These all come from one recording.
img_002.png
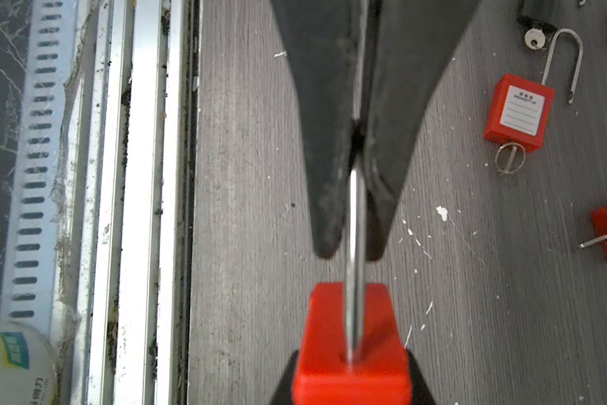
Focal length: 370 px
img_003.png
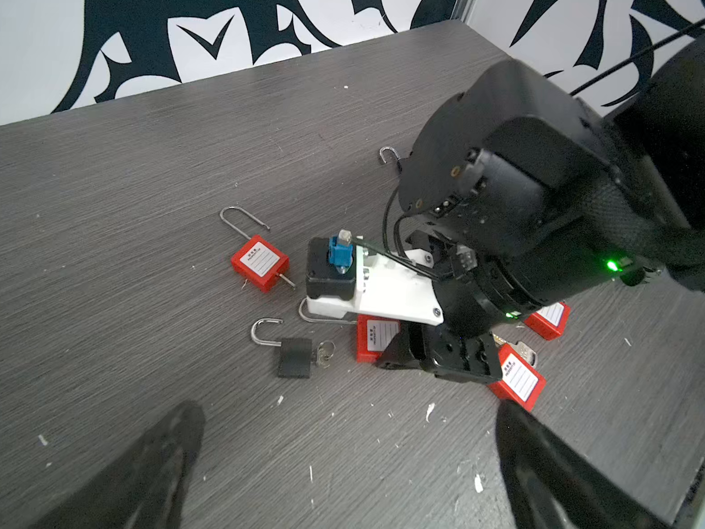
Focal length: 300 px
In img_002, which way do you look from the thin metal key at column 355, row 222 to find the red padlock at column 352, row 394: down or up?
Down
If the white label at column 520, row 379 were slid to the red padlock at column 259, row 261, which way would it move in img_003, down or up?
Up
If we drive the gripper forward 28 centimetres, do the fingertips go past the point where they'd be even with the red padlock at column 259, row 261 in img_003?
Yes
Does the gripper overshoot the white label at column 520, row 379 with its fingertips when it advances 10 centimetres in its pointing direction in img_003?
No
